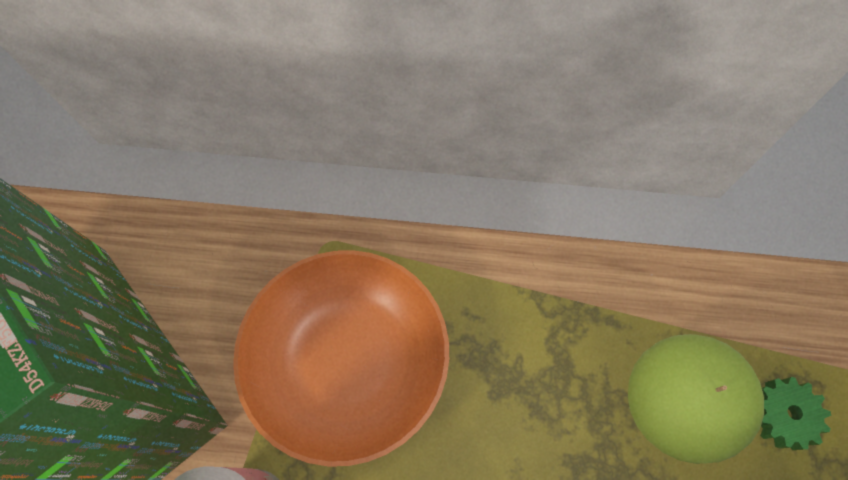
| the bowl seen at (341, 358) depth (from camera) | 0.449 m. |
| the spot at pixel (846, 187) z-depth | 1.150 m. |
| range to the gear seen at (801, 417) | 0.420 m. |
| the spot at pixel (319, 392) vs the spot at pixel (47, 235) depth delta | 0.070 m. |
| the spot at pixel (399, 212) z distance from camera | 1.149 m. |
